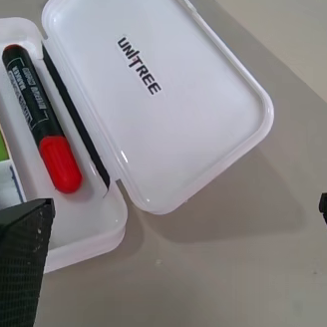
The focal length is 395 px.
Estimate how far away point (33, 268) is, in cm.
8.6
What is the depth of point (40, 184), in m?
0.226
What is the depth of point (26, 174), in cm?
23.1
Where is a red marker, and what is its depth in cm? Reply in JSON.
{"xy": [39, 117], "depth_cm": 23.5}
